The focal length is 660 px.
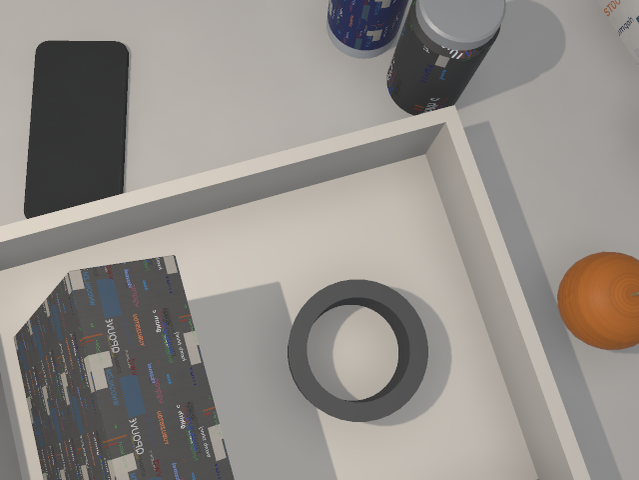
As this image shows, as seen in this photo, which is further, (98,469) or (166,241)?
(166,241)

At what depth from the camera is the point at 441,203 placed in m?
0.56

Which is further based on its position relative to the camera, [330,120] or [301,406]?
[330,120]

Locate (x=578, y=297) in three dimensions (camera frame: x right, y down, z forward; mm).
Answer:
(195, 43, 496)

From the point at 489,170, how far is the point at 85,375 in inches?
14.74

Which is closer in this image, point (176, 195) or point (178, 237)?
point (176, 195)

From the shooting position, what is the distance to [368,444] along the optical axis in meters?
0.51

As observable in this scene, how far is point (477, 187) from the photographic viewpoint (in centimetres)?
48.7

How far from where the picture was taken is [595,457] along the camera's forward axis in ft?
1.72

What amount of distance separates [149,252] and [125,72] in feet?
0.52

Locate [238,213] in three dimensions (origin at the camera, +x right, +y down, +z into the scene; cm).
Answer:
(-6.8, -2.2, 54.6)

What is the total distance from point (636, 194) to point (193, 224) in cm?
38.3

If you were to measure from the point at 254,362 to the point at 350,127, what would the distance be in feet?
0.71

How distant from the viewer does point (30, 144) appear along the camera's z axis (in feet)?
1.78

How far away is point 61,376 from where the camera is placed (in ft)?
1.28

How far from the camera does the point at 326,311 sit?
53.3 cm

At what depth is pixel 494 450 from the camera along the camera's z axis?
518 mm
